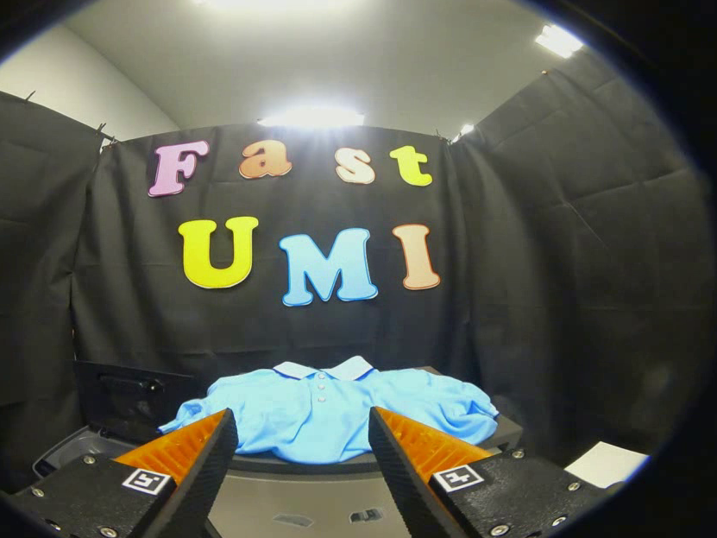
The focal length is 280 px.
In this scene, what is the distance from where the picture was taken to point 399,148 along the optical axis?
128.6 centimetres

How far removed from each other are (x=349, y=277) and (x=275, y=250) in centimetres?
31.1

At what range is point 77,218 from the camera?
2.360 feet

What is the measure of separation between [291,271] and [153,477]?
3.359 ft

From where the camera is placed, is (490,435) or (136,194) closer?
(490,435)

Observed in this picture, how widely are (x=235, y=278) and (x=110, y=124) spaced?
1429 millimetres

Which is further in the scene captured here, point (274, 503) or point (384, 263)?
point (384, 263)

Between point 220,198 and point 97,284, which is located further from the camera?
point 220,198

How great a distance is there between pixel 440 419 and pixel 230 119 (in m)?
3.090

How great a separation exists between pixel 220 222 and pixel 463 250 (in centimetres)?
101.1

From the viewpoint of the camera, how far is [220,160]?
42.47 inches

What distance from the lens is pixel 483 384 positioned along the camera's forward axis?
932 mm

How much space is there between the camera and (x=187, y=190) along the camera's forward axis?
39.77 inches

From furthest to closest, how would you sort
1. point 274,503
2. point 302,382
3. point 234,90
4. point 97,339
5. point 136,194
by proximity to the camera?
point 234,90, point 136,194, point 97,339, point 302,382, point 274,503

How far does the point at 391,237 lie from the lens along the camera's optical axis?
1125mm

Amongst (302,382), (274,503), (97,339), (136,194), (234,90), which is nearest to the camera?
(274,503)

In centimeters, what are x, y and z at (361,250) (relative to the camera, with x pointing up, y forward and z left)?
(8.4, 108.9, -1.2)

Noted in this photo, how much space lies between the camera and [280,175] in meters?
1.124

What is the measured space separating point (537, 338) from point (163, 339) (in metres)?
1.358

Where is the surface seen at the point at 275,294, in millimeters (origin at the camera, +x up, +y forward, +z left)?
(-106, 1022, 309)

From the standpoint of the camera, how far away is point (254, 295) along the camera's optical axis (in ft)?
3.292

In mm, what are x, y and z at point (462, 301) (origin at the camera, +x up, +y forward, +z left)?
(-143, 1099, -428)

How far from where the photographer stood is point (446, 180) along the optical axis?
1260 millimetres
